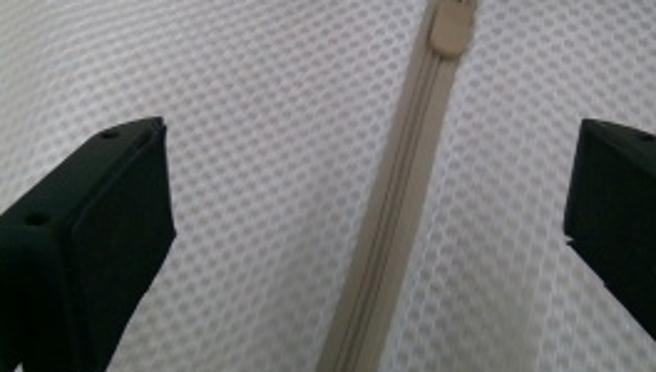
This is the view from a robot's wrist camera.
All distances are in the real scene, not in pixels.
How much distance lies between pixel 510,33 and pixel 513,147, point to point?
Answer: Looks like 3.7 cm.
How far does pixel 510,33 lie from the point of view of this shot?
Answer: Estimated at 16.2 cm.
camera distance: pixel 284,95 less than pixel 90,286? (yes/no)
Answer: No
Tell me the distance from the camera to pixel 513,147.
Answer: Approximately 15.2 cm.
Say the depth of pixel 537,13.
Answer: Roughly 16.3 cm from the viewpoint.
Is pixel 433,102 in excess of 35 cm from the lens? (yes/no)
Answer: No
Estimate the camera's range to pixel 217,231.
Answer: It's about 15.3 cm away.
Calculate the distance from pixel 90,286 to pixel 433,102.
Answer: roughly 11.1 cm
